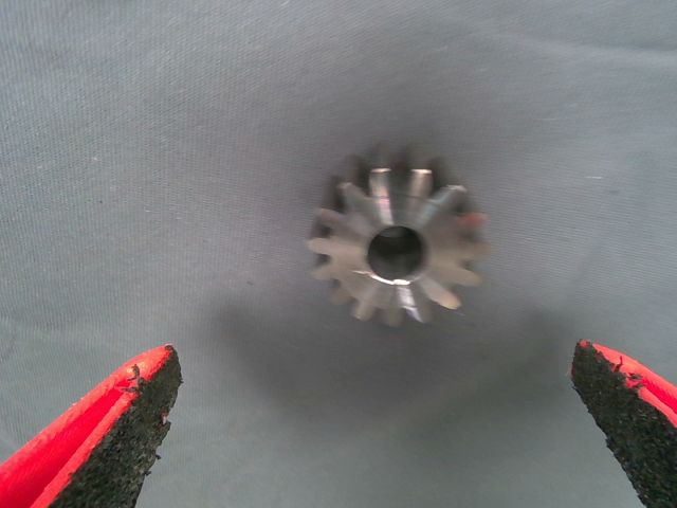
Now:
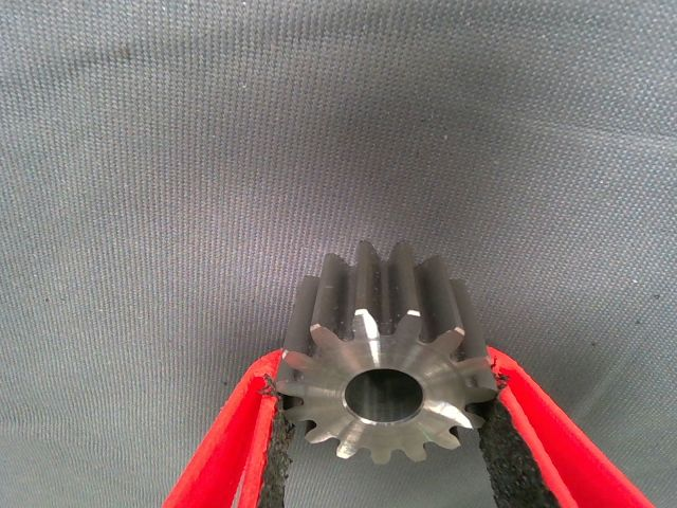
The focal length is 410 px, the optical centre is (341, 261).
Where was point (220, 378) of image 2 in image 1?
[247, 277]
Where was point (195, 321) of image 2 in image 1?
[229, 220]
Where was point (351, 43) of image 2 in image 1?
out of view
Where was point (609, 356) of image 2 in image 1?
[577, 249]
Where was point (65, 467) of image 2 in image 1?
[97, 377]
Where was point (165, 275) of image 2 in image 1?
[207, 175]
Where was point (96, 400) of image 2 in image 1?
[134, 304]
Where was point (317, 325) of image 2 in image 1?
[344, 183]
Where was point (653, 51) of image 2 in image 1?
out of view
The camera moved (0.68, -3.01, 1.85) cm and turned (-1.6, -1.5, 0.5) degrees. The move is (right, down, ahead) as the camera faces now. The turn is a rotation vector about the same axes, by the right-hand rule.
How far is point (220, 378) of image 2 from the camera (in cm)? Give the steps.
In image 1: (247, 277)
Lens distortion: small
Without the rotation = (247, 277) rotated by (1.6, 1.5, -0.5) degrees = (258, 266)
Disparity in y = 266 - 378 = -112 px
Pixels from centre = 266 - 261 = 5 px
Depth = (focal length * move down - pixels from centre * move ahead) / disparity = (410 * (-3.01) - 5 * 1.85) / (-112) = (-1234.1 - 9.25) / (-112) = -1243.35 / (-112) = 11.1 cm
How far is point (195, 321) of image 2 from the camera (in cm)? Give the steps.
In image 1: (229, 220)
Lens distortion: small
Without the rotation = (229, 220) rotated by (1.6, 1.5, -0.5) degrees = (240, 210)
Disparity in y = 210 - 321 = -111 px
Pixels from centre = 210 - 261 = -51 px
Depth = (focal length * move down - pixels from centre * move ahead) / disparity = (410 * (-3.01) - (-51) * 1.85) / (-111) = (-1234.1 - (-94.35)) / (-111) = -1139.75 / (-111) = 10.3 cm
